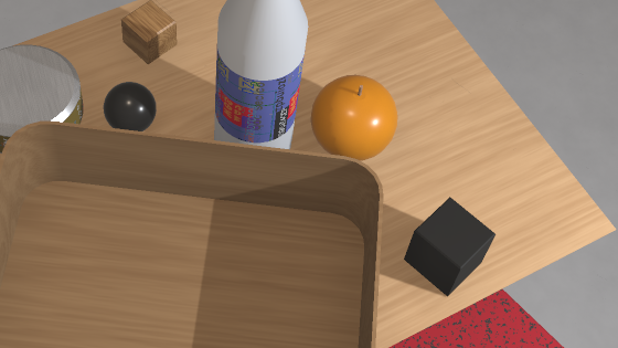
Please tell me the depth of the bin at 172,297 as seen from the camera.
74.6 centimetres.
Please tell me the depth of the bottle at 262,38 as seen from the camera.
68.4 centimetres.
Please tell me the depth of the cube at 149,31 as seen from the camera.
83.4 centimetres.
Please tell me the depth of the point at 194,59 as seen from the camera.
86.2 centimetres.
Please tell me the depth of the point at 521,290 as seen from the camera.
184.9 centimetres.
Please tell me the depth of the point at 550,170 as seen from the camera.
83.7 centimetres.
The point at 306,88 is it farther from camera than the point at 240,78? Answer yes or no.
Yes.
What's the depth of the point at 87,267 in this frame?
75.2 centimetres.
